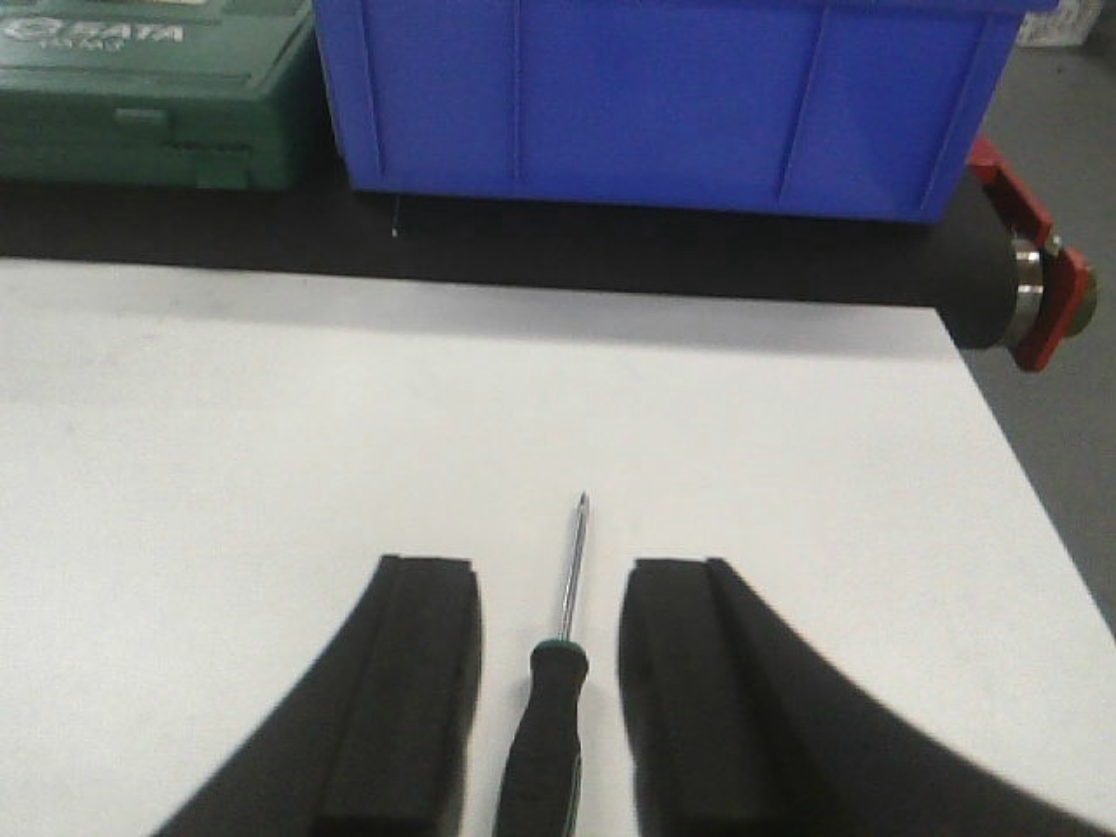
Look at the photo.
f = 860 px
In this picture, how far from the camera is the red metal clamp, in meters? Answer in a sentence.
Its depth is about 0.623 m.
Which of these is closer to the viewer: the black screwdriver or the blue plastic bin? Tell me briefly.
The black screwdriver, by the look of it.
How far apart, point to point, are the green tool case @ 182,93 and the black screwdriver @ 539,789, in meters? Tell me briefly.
Best guess: 0.515 m.
